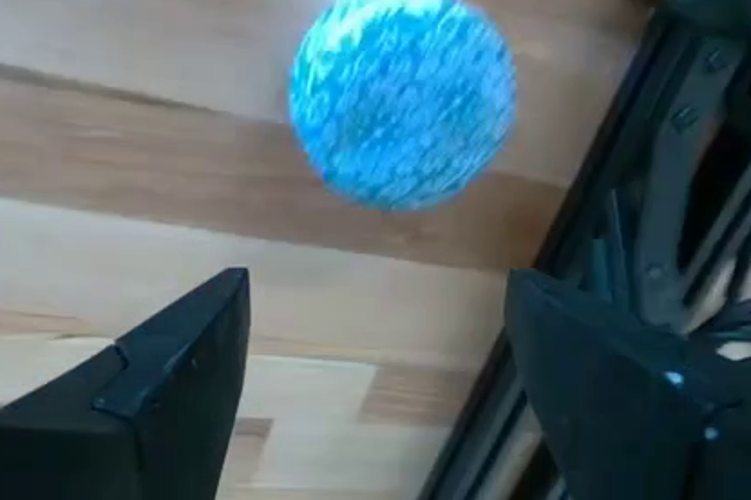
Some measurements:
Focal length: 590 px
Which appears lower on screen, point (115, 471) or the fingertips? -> point (115, 471)
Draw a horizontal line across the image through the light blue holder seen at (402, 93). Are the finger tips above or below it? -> below
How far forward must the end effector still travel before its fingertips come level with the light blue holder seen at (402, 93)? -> 61 mm
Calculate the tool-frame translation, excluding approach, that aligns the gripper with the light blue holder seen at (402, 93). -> 8 mm right; 25 mm up
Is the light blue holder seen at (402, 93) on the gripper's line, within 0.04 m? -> yes
